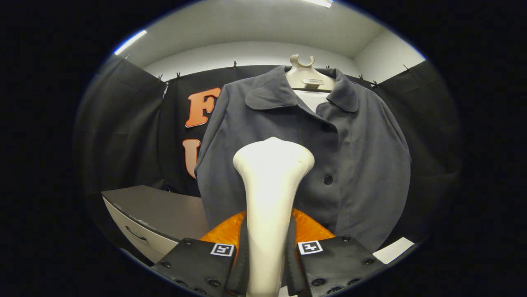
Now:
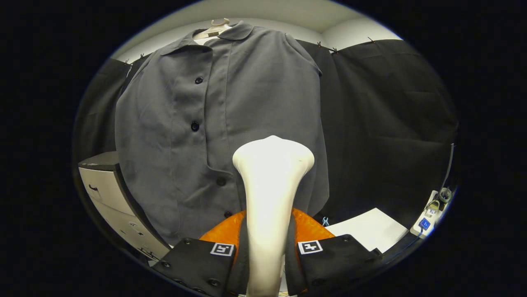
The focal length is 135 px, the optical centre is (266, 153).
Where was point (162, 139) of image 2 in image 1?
hidden
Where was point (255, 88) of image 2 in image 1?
[374, 184]
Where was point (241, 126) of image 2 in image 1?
[360, 219]
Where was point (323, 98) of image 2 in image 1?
hidden
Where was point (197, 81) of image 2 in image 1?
[327, 175]
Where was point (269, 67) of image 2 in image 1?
[382, 159]
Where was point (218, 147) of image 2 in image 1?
hidden
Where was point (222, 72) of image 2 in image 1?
[351, 166]
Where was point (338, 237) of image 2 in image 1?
on the gripper
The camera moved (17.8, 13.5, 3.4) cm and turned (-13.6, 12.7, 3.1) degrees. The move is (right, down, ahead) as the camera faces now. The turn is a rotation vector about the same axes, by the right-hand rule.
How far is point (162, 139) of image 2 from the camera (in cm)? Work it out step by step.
Match in image 1: hidden, so can't triangulate
Depth by eye ≈ 18.8 cm
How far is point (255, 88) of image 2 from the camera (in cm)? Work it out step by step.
Match in image 1: (374, 184)
Lens distortion: too large to triangulate
Depth by eye ≈ 20.6 cm
